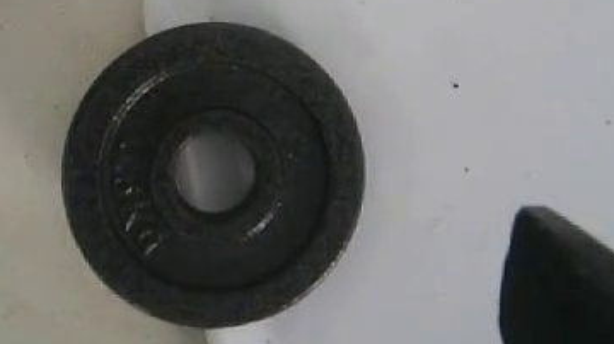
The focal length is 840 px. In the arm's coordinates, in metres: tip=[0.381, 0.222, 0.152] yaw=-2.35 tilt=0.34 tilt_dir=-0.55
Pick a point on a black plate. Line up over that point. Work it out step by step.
Black plate: at (212, 174)
Spot straight below the gripper: (264, 145)
Gap right in the image ≈ -0.016 m
Gap up in the image ≈ -0.010 m
Image right, in the arm's axes = (cos(yaw), sin(yaw)) = (cos(-2.35), sin(-2.35)) = (-0.703, -0.711)
Image up, in the arm's axes = (-sin(yaw), cos(yaw)) = (0.711, -0.703)
Move = gap right × image right + gap up × image up = -0.016 × (-0.703, -0.711) + (-0.010) × (0.711, -0.703) = (0.004, 0.018) m
New position = tip + move = (0.381, 0.222) + (0.004, 0.018) = (0.385, 0.240) m
Distance to move = √(0.004² + 0.018²) = 0.018 m
Lined up before moving (within 0.02 m)? 0.018 < 0.02, so yes
